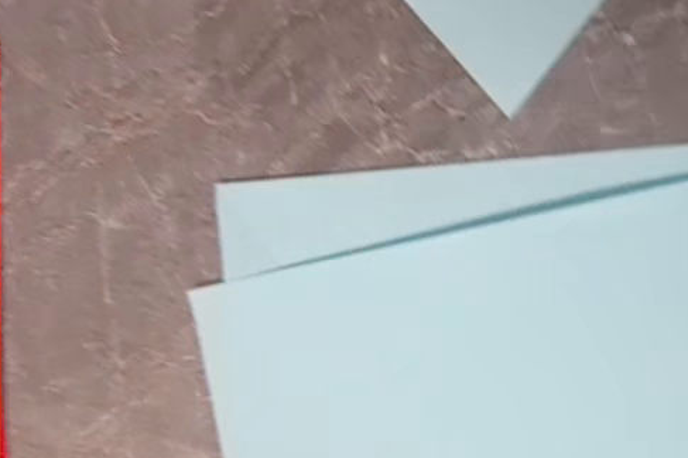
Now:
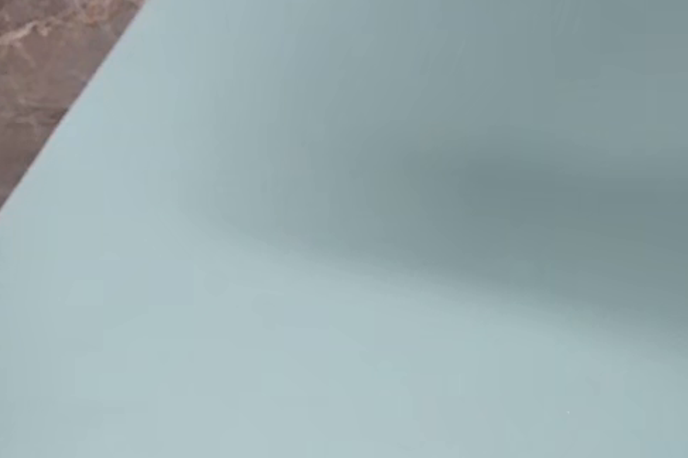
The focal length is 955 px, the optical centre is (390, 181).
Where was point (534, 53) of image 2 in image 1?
out of view
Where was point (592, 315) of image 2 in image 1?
out of view
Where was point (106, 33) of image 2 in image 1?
out of view
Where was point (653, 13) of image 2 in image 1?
out of view
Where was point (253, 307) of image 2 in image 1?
out of view
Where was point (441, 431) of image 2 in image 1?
out of view
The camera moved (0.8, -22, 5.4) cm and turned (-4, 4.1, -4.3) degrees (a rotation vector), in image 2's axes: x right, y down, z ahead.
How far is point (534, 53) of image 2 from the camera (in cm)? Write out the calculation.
Match in image 1: out of view, so can't triangulate
Depth: about 11.0 cm
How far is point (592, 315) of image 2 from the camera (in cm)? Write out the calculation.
Match in image 1: out of view, so can't triangulate
Depth: about 10.9 cm
